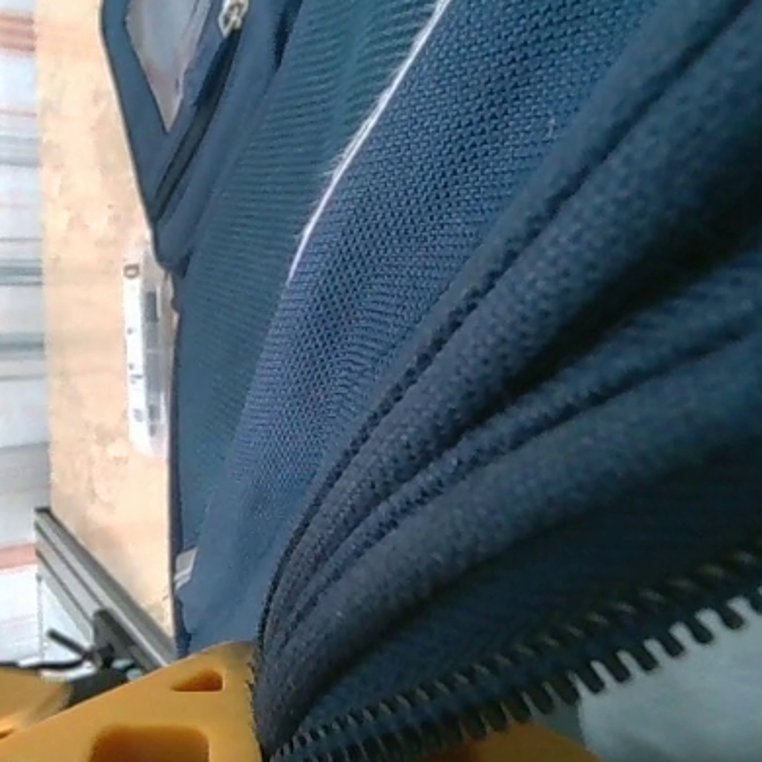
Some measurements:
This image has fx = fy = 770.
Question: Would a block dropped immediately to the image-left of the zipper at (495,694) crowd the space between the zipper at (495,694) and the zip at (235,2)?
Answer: Yes.

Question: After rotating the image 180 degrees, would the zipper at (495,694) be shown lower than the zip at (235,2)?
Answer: No.

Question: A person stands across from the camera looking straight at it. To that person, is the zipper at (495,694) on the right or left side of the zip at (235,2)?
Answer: Left.

